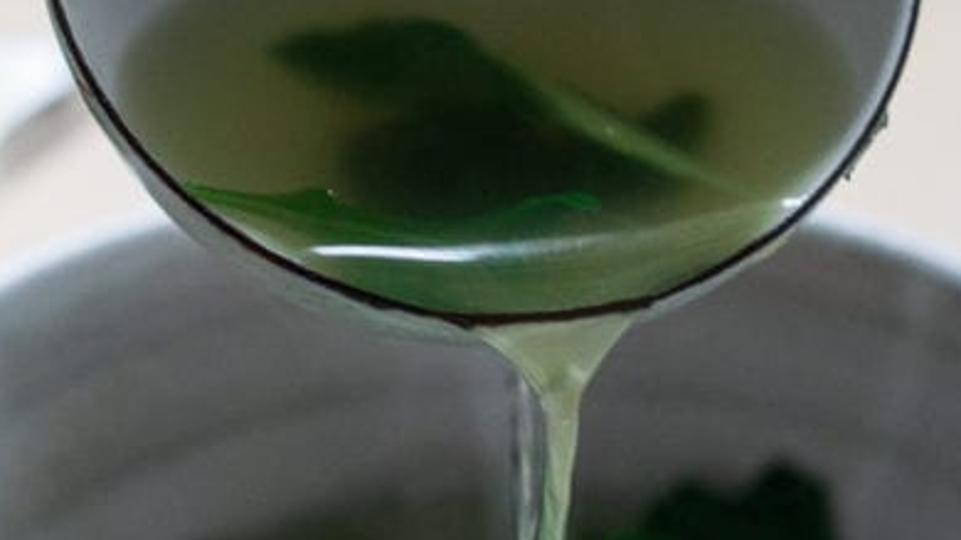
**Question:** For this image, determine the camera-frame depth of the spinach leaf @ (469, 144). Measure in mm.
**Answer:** around 506 millimeters

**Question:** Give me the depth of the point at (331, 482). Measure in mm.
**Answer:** around 563 millimeters

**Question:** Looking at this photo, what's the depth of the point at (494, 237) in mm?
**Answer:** around 495 millimeters

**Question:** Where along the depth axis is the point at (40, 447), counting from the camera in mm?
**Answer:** around 536 millimeters

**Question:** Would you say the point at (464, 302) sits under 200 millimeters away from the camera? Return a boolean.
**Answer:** false

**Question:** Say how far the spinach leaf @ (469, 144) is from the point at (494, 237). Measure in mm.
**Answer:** around 15 millimeters

